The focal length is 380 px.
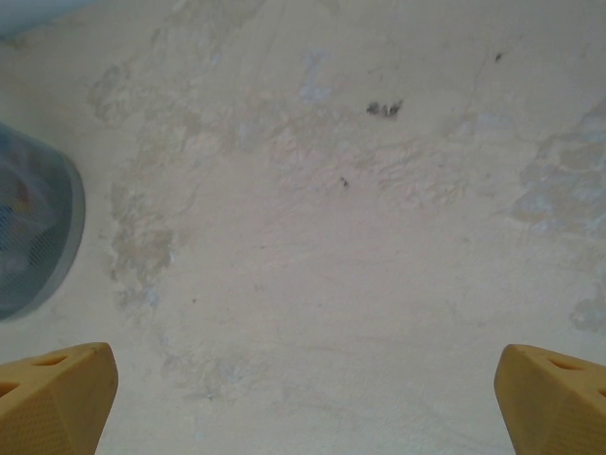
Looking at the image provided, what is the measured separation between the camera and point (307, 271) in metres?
0.33

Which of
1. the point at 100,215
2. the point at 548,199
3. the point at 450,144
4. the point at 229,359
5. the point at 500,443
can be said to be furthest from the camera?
the point at 100,215

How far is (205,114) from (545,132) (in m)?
0.31

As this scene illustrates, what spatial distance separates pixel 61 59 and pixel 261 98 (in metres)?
0.31

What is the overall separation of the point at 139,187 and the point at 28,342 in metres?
0.21

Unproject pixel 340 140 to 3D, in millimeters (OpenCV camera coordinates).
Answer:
(34, -78, 344)

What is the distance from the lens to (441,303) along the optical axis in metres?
0.29

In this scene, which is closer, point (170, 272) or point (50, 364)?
point (50, 364)

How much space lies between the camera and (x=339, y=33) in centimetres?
36.8

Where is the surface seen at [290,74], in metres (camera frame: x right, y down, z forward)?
(-0.012, -0.151, 0.376)

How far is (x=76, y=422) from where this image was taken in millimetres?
81

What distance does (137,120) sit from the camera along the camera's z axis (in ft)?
1.41

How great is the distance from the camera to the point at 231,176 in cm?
37.2

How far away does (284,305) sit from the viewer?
32.8cm

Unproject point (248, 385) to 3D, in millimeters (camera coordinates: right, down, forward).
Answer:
(-46, 133, 324)

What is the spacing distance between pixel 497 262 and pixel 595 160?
10.2cm

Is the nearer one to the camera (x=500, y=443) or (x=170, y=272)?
(x=500, y=443)

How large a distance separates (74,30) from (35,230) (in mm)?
297

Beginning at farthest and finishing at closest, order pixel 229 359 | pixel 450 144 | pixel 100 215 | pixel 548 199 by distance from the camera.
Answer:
pixel 100 215, pixel 229 359, pixel 450 144, pixel 548 199

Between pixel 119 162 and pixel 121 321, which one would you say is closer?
pixel 121 321

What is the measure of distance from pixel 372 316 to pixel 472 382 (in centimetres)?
8.3

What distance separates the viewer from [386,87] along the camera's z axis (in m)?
0.34

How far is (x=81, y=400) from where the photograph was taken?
8.2 cm
